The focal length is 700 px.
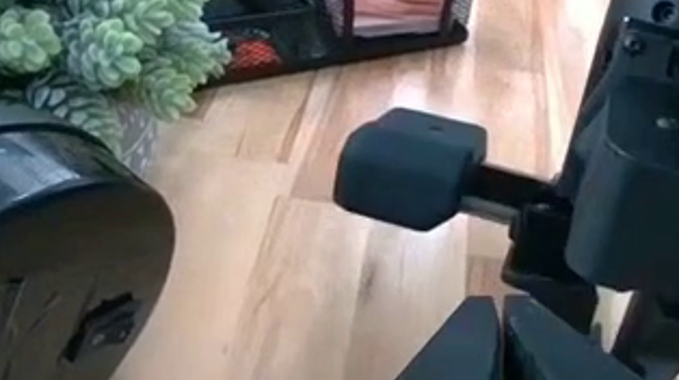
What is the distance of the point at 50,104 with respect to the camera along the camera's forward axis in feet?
0.756

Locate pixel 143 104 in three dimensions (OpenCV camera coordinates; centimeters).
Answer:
(-6.4, -2.9, 24.9)

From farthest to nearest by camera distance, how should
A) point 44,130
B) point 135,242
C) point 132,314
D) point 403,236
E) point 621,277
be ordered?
point 403,236 → point 132,314 → point 135,242 → point 44,130 → point 621,277

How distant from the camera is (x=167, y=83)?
0.247 meters

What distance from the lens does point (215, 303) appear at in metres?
0.281

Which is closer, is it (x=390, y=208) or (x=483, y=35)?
(x=390, y=208)

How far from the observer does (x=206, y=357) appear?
263 millimetres

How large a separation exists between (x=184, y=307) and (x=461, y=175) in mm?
131

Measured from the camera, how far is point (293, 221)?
0.315m

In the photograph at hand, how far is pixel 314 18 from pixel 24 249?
0.254 m

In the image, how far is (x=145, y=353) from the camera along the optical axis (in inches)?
10.40

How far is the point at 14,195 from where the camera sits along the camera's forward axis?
153mm

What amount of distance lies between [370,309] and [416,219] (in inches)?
3.24

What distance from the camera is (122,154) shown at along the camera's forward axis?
0.247m

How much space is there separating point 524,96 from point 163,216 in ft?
0.836

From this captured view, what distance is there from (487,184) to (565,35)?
282 millimetres

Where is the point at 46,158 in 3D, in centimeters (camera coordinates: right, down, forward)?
(-6.4, -0.7, 16.6)

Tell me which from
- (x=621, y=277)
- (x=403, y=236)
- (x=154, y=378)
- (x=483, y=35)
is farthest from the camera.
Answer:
(x=483, y=35)

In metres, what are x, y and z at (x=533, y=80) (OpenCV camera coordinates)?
(0.116, -0.065, 0.407)

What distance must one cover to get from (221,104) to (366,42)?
9.0 cm

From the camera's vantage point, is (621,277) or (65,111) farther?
(65,111)

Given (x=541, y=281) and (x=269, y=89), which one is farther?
(x=269, y=89)

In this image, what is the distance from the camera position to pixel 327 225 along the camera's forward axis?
31.5cm
